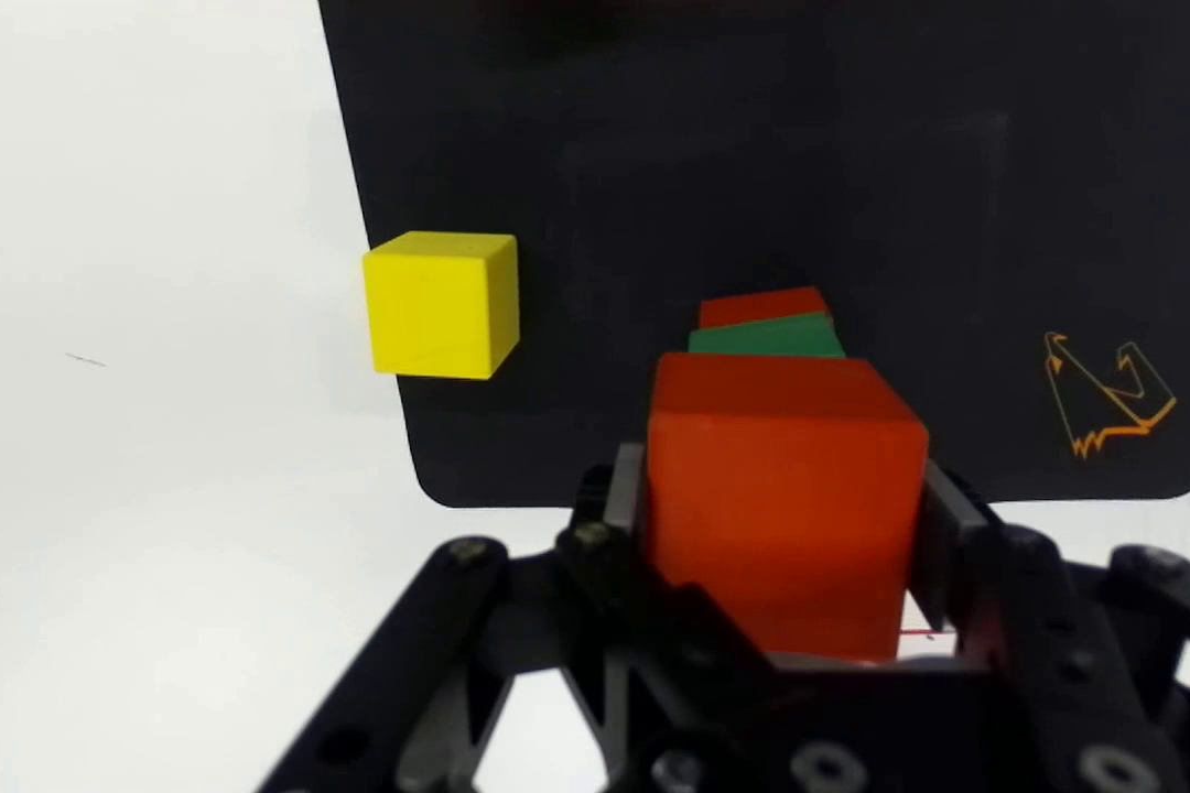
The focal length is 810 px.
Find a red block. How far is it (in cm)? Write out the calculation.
Pixel: (787, 486)
Opposite edges: (648, 489), (916, 518)
Size in pixels = √((916 − 648)² + (518 − 489)²) = 270 px
Actual size ≈ 5.0 cm
Depth = focal length × actual size ÷ size in pixels = 810 × 5.0 ÷ 270 = 15.0 cm
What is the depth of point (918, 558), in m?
0.157
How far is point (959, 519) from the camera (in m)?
0.135
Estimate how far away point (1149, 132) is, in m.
0.306
